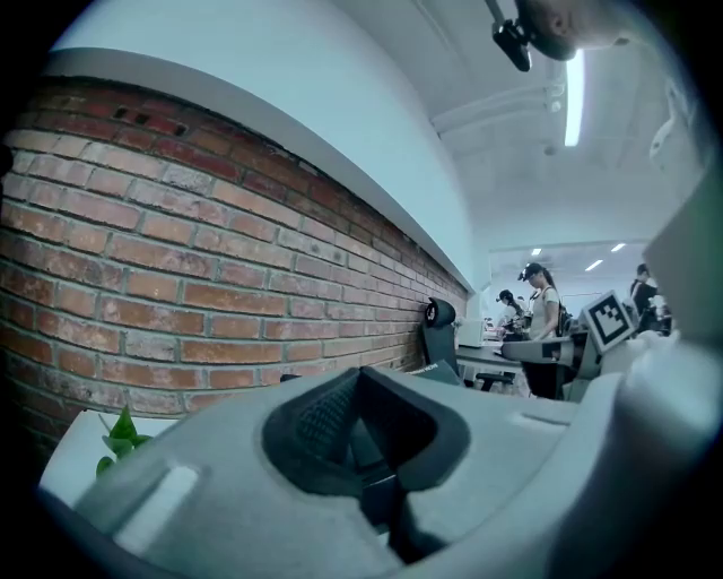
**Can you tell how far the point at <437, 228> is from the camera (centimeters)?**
Close to 88.4 cm.

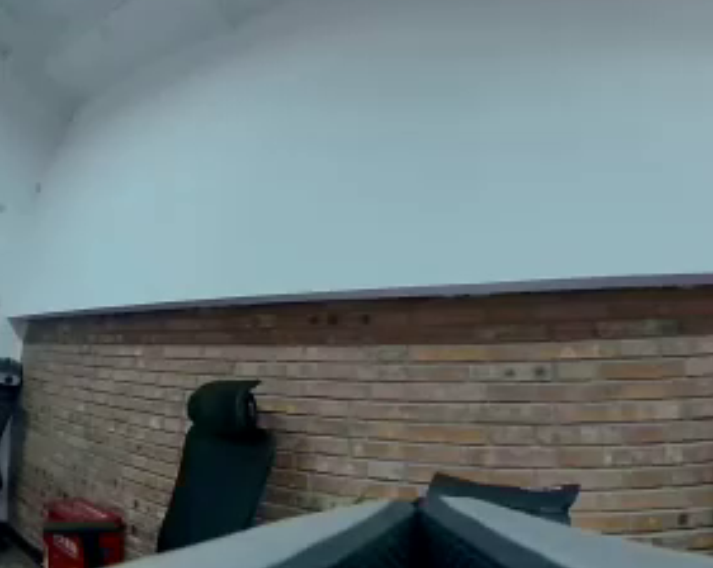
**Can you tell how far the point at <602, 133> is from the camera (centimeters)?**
Close to 94.2 cm.

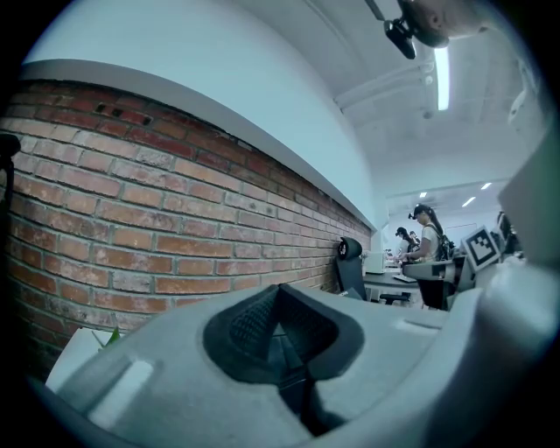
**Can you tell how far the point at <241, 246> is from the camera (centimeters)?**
Close to 44.9 cm.

